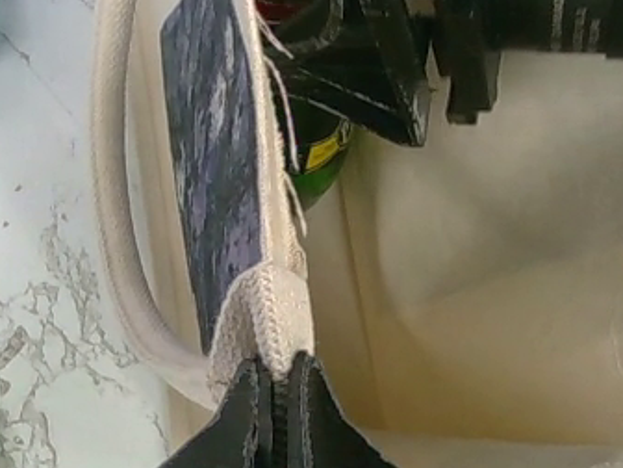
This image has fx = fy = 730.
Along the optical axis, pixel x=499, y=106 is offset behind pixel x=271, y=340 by 0.16 m.
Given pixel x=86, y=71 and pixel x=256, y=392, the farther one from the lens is pixel x=86, y=71.
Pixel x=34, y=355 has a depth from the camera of 0.40 m.
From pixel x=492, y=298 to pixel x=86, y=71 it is 0.30 m.
